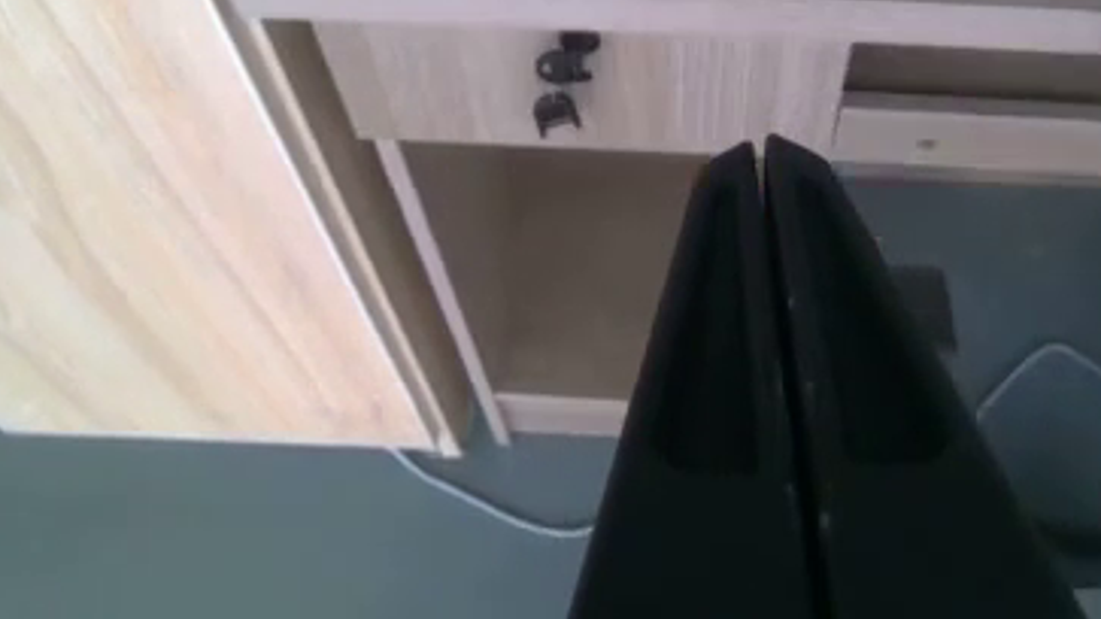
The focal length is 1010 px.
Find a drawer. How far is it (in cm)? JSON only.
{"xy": [441, 83], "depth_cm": 58.3}
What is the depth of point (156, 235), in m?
0.715
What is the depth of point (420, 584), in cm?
105.8
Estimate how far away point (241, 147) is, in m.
0.622
